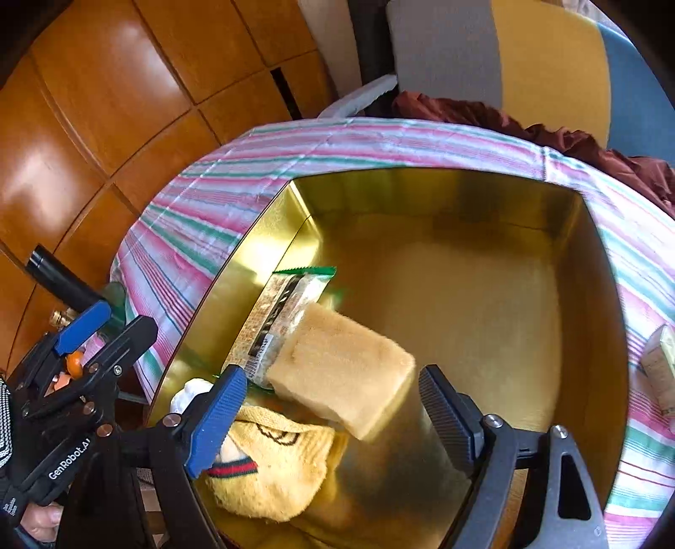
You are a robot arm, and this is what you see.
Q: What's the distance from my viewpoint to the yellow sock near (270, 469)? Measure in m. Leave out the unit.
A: 0.11
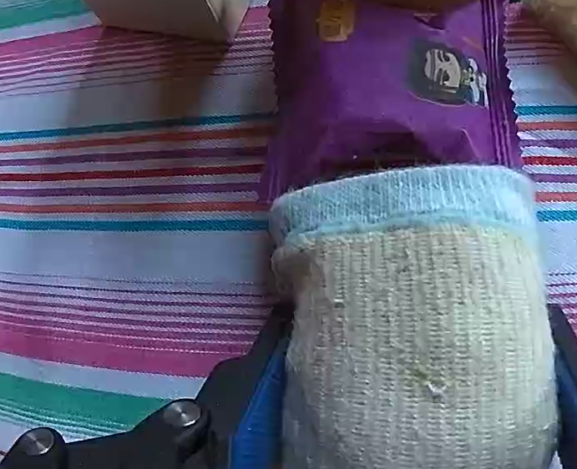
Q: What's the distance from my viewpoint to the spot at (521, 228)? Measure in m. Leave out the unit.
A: 0.09
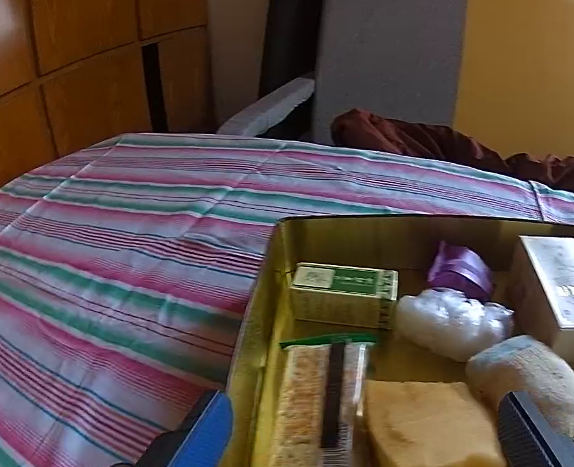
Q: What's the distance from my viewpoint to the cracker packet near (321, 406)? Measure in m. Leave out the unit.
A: 0.18
